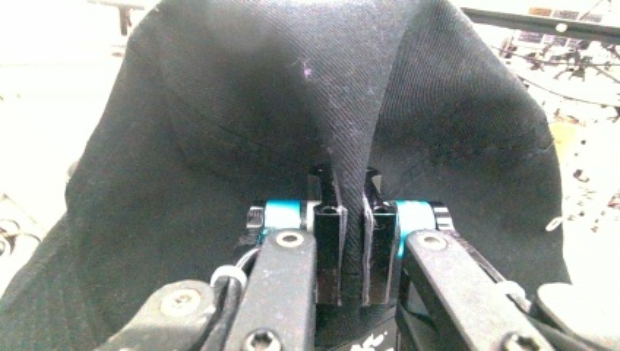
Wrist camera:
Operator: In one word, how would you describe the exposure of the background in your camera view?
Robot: Overexposed
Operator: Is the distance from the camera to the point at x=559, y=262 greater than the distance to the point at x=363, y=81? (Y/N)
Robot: Y
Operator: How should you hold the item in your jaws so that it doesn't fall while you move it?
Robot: Keep a firm, steady pinch.
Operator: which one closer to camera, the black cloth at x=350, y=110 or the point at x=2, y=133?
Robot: The black cloth at x=350, y=110 is closer to the camera.
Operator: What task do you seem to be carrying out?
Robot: I seem to be gripping a piece of dark fabric to lift or move it.
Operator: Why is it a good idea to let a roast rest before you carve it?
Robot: Resting lets the juices settle back through the meat, so less runs out when it's cut.
